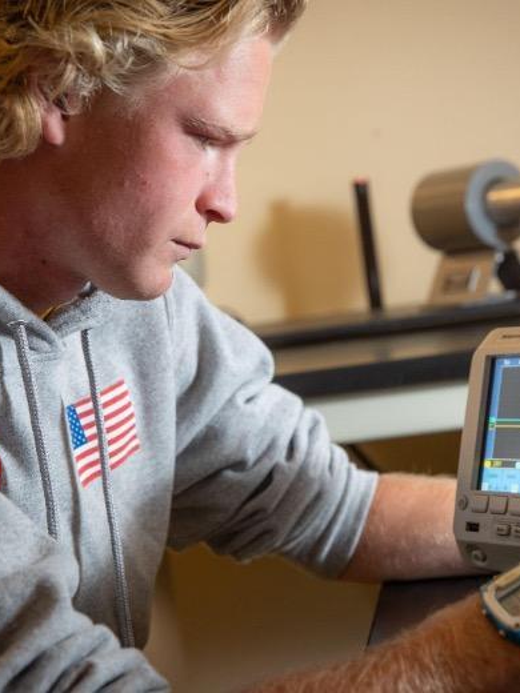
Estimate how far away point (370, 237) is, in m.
2.471
